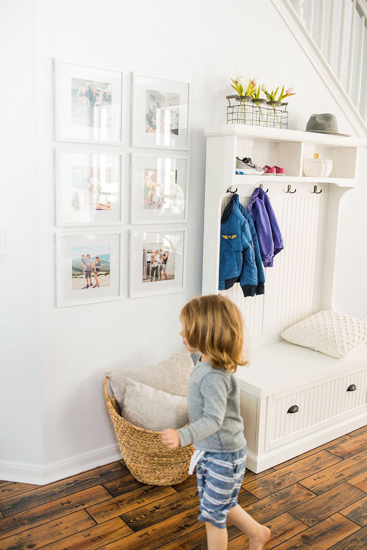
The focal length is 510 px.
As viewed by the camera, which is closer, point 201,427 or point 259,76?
point 201,427

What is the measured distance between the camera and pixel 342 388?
9.32 feet

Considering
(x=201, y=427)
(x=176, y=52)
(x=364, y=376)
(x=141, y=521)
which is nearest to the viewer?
(x=201, y=427)

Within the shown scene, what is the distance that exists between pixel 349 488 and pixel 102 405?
1215mm

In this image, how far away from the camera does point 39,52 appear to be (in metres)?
2.01

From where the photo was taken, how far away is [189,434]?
1601 millimetres

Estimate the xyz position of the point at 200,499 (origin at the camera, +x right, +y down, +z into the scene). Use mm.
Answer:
(59, 774, 1738)

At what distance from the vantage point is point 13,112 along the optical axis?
206cm

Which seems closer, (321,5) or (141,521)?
(141,521)

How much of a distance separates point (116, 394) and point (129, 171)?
1.03 m

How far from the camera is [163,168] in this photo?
7.99ft

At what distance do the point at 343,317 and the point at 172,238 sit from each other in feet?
3.99

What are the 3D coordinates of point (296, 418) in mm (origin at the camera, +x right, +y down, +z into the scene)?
(584, 739, 2604)

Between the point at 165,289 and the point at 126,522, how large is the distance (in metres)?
1.07

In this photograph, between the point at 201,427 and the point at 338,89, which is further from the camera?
the point at 338,89

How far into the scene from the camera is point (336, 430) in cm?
282

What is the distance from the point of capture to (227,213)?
8.48ft

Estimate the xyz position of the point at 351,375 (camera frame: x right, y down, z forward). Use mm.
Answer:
(958, 573, 2875)

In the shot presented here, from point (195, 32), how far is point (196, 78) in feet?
0.69

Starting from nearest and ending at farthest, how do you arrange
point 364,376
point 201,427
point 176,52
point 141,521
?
point 201,427
point 141,521
point 176,52
point 364,376

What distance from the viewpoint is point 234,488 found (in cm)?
171

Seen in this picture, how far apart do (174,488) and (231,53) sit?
7.04 feet

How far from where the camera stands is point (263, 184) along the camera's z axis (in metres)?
2.80
